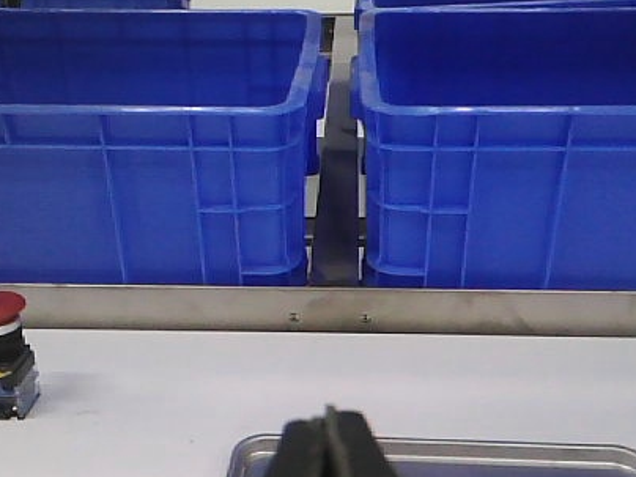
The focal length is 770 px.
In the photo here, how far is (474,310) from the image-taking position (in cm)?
60.3

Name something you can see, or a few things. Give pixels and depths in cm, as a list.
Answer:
- tray (600, 463): 44.0 cm

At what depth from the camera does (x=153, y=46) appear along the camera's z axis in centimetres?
83.0

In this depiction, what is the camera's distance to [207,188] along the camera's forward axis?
57.5 centimetres

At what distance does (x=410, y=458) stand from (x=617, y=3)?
56.3 centimetres

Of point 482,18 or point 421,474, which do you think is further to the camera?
point 482,18

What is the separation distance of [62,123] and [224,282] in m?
0.169

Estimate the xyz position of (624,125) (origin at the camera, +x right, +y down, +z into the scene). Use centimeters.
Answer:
(20.8, -7.7, 53.5)

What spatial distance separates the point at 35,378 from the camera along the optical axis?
20.21 inches

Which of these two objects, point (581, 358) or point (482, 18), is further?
point (482, 18)

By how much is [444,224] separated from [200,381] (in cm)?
21.3

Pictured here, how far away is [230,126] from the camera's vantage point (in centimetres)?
54.9

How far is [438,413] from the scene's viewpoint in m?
0.498

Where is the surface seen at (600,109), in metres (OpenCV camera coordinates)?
(0.192, -0.087, 0.534)

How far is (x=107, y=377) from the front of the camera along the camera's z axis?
544 mm

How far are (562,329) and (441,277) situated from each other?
0.334ft

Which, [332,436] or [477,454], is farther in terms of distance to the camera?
[477,454]

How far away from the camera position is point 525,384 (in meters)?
0.530
